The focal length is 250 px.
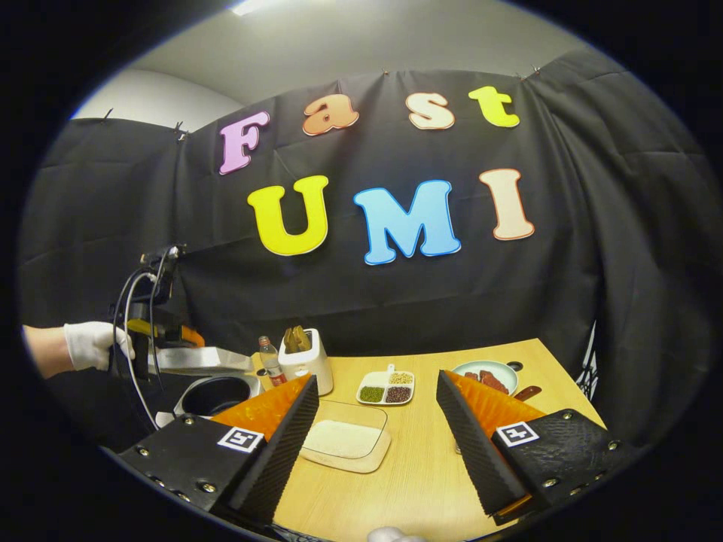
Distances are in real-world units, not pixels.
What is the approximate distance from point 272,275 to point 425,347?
26.39 inches

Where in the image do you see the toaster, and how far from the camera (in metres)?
[304,360], 0.581 metres

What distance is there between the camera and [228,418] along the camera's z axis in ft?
0.250

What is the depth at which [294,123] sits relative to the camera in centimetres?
82.4

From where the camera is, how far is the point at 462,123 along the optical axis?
73.9 centimetres

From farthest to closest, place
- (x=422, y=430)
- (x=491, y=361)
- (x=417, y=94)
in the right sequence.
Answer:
1. (x=417, y=94)
2. (x=491, y=361)
3. (x=422, y=430)

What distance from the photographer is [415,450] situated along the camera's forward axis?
0.359m

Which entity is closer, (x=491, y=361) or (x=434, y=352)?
(x=491, y=361)

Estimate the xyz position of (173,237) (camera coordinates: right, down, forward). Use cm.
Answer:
(-94.8, -19.6, 94.1)

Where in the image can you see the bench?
[417, 482]

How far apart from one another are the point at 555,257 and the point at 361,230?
75.5cm

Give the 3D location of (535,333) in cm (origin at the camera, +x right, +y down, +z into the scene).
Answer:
(67.9, 27.9, 74.7)

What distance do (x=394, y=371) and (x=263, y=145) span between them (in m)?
1.100

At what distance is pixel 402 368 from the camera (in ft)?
2.318

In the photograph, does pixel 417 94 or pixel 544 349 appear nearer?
pixel 544 349

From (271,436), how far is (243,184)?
3.444ft

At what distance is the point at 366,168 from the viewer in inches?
32.20

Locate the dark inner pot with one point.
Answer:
(215, 396)

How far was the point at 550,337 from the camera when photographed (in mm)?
724

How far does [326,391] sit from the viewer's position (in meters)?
0.613
